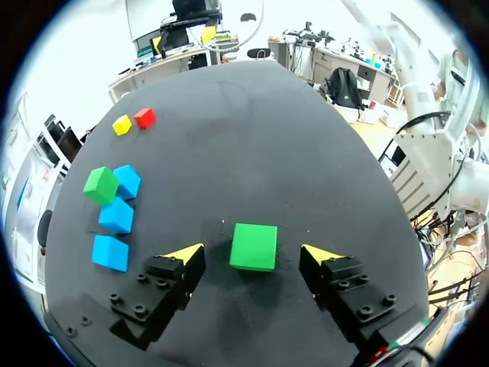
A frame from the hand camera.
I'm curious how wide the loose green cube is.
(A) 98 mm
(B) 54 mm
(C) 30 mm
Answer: C
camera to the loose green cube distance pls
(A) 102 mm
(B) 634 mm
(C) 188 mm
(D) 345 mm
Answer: A
